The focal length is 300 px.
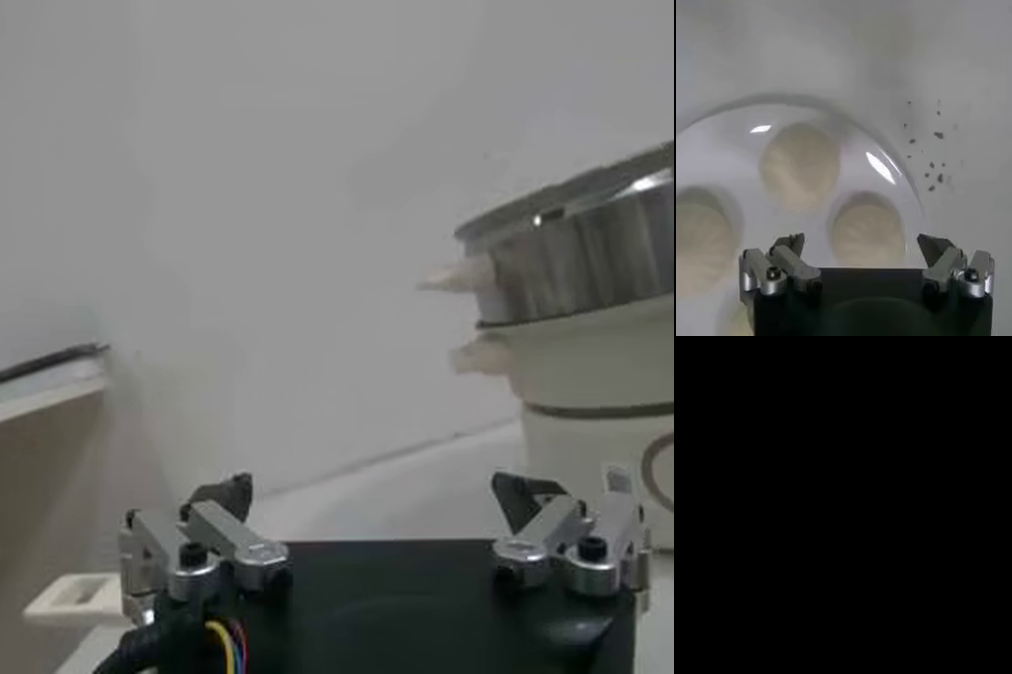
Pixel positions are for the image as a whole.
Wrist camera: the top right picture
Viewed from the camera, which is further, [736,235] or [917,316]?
[736,235]

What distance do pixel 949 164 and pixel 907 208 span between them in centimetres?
9.1

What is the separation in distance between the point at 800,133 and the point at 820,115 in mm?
28

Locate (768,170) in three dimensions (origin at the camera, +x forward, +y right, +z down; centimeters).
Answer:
(29.6, -7.4, 0.2)

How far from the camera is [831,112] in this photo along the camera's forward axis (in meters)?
0.35

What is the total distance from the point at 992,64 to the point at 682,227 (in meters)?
0.44

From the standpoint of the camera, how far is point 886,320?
0.12 metres

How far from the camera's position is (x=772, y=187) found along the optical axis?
0.30 m

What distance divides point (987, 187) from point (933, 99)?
139 mm

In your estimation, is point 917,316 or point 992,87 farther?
point 992,87

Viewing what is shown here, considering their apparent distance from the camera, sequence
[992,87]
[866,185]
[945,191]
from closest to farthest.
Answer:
[866,185], [945,191], [992,87]

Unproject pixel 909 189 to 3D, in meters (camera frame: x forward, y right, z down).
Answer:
(0.346, 0.076, 0.025)

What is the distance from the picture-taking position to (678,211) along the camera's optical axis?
10.09 inches

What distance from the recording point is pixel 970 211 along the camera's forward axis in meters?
0.39

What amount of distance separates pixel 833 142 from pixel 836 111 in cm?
4.6

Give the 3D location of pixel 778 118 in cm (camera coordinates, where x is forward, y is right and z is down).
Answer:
(30.3, -6.6, -5.0)

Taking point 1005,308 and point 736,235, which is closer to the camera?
point 736,235

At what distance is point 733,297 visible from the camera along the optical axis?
288 mm

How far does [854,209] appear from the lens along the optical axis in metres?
0.33

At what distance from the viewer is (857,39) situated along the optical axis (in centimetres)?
36.8

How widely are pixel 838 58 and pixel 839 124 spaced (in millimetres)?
92

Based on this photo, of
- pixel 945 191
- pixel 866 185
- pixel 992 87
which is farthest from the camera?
pixel 992 87

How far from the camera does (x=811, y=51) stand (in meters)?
0.35
